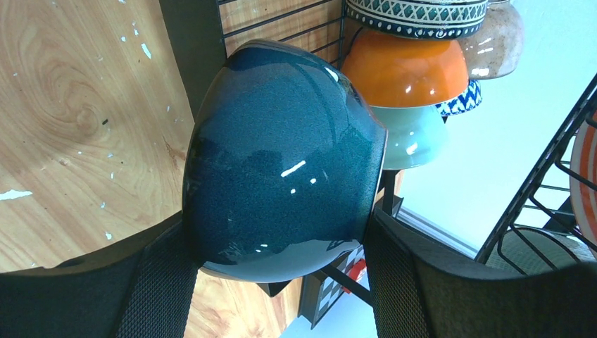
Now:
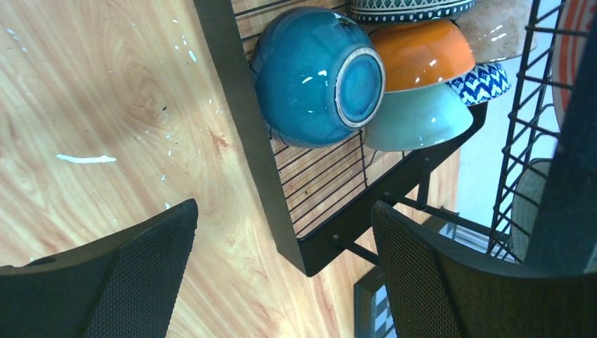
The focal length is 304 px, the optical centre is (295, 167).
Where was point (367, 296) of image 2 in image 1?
[316, 282]
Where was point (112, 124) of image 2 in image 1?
[23, 147]
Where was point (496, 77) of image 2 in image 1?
[473, 90]
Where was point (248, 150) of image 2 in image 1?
hidden
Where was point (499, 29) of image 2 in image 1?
[487, 42]
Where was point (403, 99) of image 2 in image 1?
[388, 115]
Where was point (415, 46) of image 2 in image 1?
[414, 61]
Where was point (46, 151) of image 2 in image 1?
out of view
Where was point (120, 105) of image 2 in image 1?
[35, 121]
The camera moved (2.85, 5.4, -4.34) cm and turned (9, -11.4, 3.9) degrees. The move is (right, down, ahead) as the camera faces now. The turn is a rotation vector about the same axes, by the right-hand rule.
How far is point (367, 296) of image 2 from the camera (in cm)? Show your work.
Match in image 1: (316, 282)
Lens distortion: small
Without the rotation = (316, 282) rotated by (-9, 11.4, -3.9) degrees = (393, 342)
Disparity in y = 342 - 296 = 46 px
Pixels from centre = 342 - 167 = 175 px
Depth = (focal length · move down - pixels from centre · move ahead) / disparity = (304 · 5.4 - 175 · (-4.34)) / 46 = (1641.6 - (-759.5)) / 46 = 2401.1 / 46 = 52.2 cm
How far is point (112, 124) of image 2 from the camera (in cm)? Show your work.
Match in image 1: (23, 147)
Lens distortion: small
Without the rotation = (23, 147) rotated by (-9, 11.4, -3.9) degrees = (116, 209)
Disparity in y = 209 - 124 = 85 px
Pixels from centre = 209 - 167 = 42 px
Depth = (focal length · move down - pixels from centre · move ahead) / disparity = (304 · 5.4 - 42 · (-4.34)) / 85 = (1641.6 - (-182.28)) / 85 = 1823.88 / 85 = 21.5 cm
